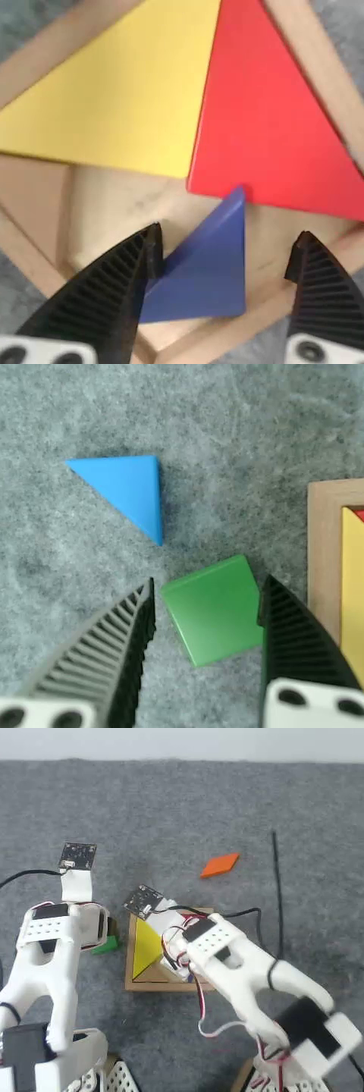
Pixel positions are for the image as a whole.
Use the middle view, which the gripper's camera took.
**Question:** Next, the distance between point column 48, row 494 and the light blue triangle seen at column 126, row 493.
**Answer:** 31 mm

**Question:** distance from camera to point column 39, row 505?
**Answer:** Its depth is about 128 mm.

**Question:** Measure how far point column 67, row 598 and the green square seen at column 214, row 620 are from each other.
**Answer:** Around 60 mm.

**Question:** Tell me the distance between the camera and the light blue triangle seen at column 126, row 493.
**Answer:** Depth: 117 mm.

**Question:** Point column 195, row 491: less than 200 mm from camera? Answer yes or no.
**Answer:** yes

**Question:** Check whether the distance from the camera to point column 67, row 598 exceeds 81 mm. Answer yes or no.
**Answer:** yes

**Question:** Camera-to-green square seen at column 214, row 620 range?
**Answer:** It's 124 mm away.

